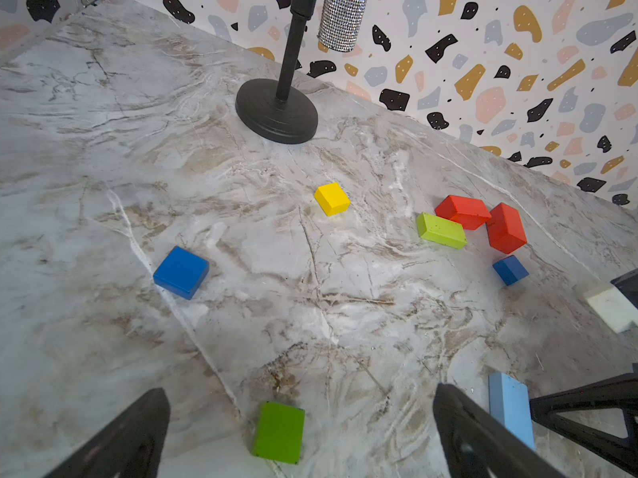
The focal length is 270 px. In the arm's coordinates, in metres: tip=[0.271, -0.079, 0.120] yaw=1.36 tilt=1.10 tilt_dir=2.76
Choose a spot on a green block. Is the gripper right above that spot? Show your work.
Green block: at (282, 419)
Spot straight below the gripper: (248, 430)
Gap right in the picture ≈ 0.020 m
Gap up in the picture ≈ 0.005 m
Picture right, in the arm's axes = (cos(yaw), sin(yaw)) = (cos(1.36), sin(1.36)) = (0.209, 0.978)
Picture up, in the arm's axes = (-sin(yaw), cos(yaw)) = (-0.978, 0.209)
Move = gap right × picture right + gap up × picture up = 0.020 × (0.209, 0.978) + 0.005 × (-0.978, 0.209) = (-0.001, 0.021) m
Goal = tip + move = (0.271, -0.079) + (-0.001, 0.021) = (0.270, -0.058) m
Length of the move = √((-0.001)² + 0.021²) = 0.021 m
Lined up (within 0.02 m)? 0.021 ≥ 0.02, so no
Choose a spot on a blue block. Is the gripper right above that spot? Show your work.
Blue block: at (508, 392)
Spot straight below the gripper: (248, 430)
Gap right in the picture ≈ 0.230 m
Gap up in the picture ≈ 0.028 m
Picture right, in the arm's axes = (cos(yaw), sin(yaw)) = (cos(1.36), sin(1.36)) = (0.209, 0.978)
Picture up, in the arm's axes = (-sin(yaw), cos(yaw)) = (-0.978, 0.209)
Move = gap right × picture right + gap up × picture up = 0.230 × (0.209, 0.978) + 0.028 × (-0.978, 0.209) = (0.021, 0.231) m
Goal = tip + move = (0.271, -0.079) + (0.021, 0.231) = (0.292, 0.152) m
Length of the move = √(0.021² + 0.231²) = 0.232 m
Lined up (within 0.02 m)? 0.232 ≥ 0.02, so no
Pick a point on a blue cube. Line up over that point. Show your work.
Blue cube: at (181, 273)
Spot straight below the gripper: (248, 430)
Gap right in the picture ≈ -0.063 m
Gap up in the picture ≈ 0.096 m
Picture right, in the arm's axes = (cos(yaw), sin(yaw)) = (cos(1.36), sin(1.36)) = (0.209, 0.978)
Picture up, in the arm's axes = (-sin(yaw), cos(yaw)) = (-0.978, 0.209)
Move = gap right × picture right + gap up × picture up = -0.063 × (0.209, 0.978) + 0.096 × (-0.978, 0.209) = (-0.107, -0.042) m
Goal = tip + move = (0.271, -0.079) + (-0.107, -0.042) = (0.164, -0.121) m
Length of the move = √((-0.107)² + (-0.042)²) = 0.115 m
Already lined up (within 0.02 m)? 0.115 ≥ 0.02, so no
